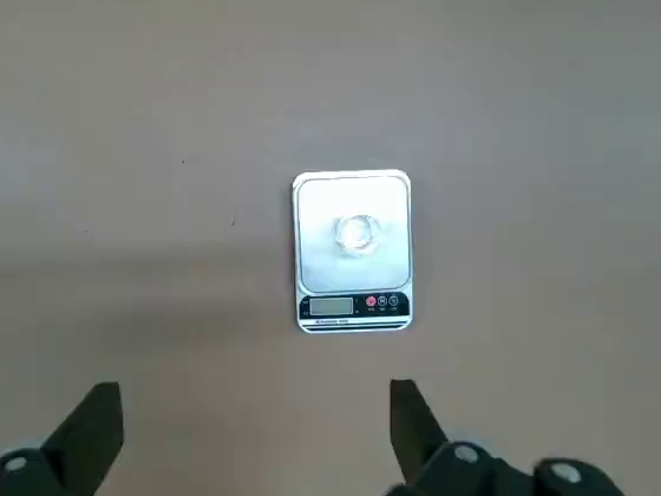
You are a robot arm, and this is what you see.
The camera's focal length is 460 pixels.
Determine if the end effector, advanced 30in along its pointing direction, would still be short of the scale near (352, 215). No
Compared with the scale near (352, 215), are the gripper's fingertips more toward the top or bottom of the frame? Bottom
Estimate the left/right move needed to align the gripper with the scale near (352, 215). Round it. 4in right
